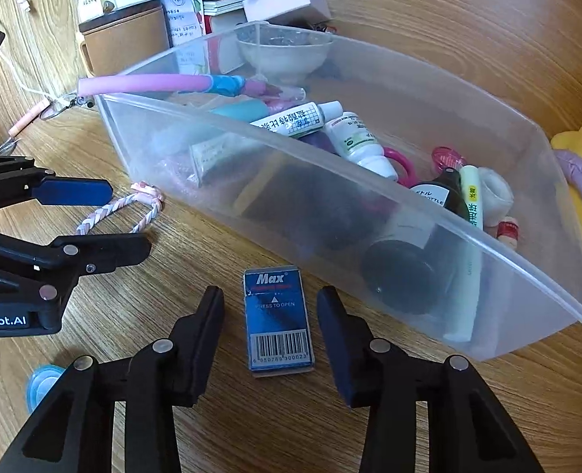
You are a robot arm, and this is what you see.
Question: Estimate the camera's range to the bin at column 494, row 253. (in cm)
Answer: 6.1

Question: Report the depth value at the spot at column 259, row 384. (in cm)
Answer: 10.5

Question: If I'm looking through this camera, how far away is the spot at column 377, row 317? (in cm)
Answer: 12.7

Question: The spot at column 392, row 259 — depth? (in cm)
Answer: 9.0

